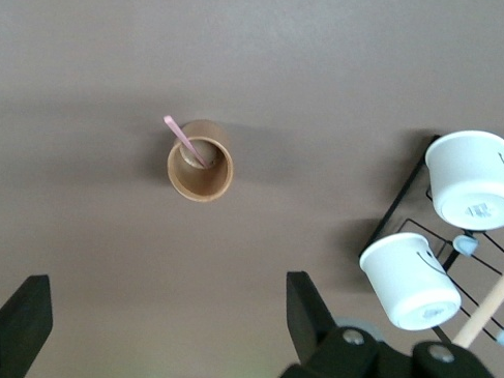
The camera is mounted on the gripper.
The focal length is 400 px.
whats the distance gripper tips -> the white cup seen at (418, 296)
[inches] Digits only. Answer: 16.7
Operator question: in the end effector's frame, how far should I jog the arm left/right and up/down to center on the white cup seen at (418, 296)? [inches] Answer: right: 10.7, down: 6.5
